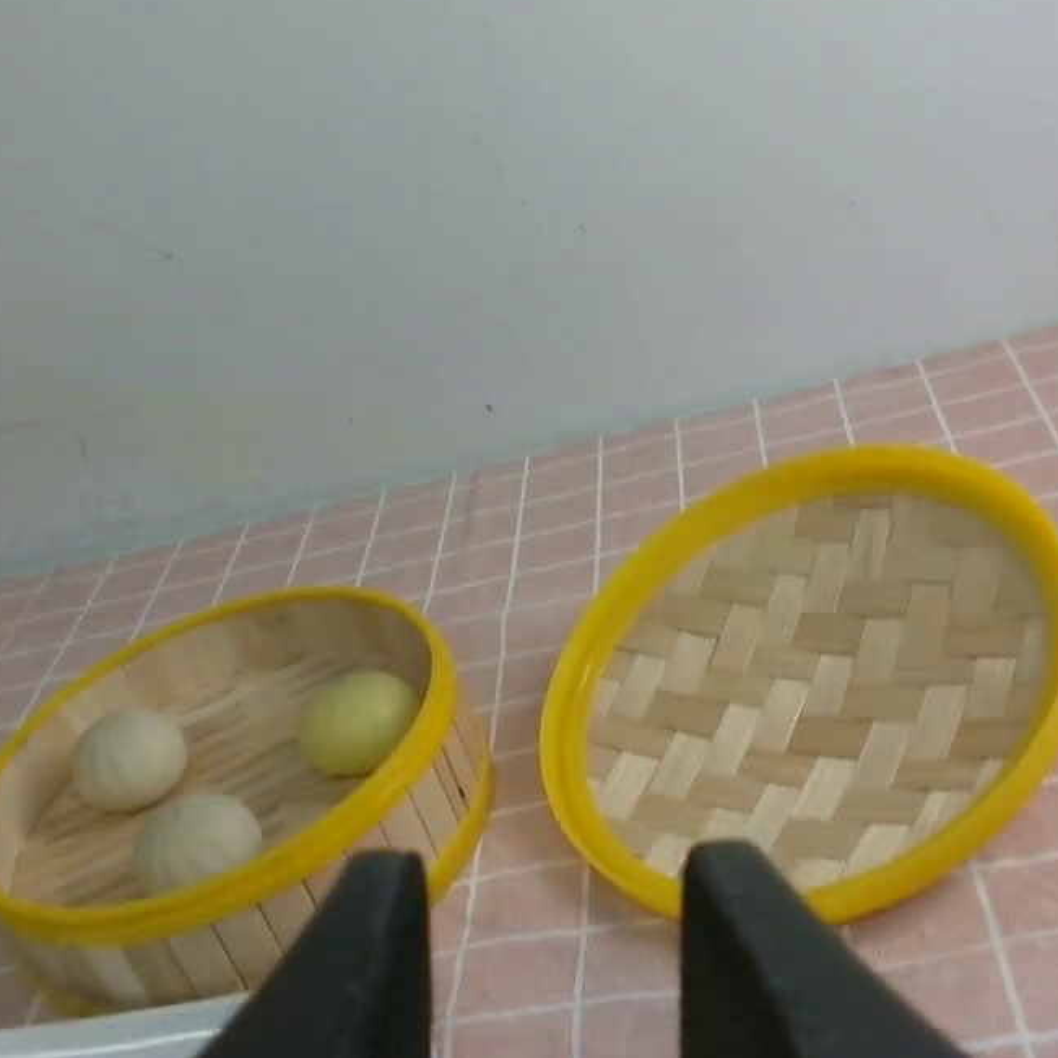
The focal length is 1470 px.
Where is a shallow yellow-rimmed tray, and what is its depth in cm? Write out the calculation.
Position in the image: (815, 699)
Opposite edges: (590, 861), (1048, 517)
Apparent size = √((1048 - 590)² + (861 - 517)²) = 573 px
True size ≈ 21.9 cm
Depth = focal length × true size / apparent size = 1470 × 21.9 / 573 = 56.2 cm
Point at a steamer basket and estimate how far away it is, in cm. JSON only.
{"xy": [121, 951], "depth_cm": 56.6}
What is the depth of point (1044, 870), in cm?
51.8
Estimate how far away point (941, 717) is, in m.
0.556
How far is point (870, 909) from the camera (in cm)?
51.4
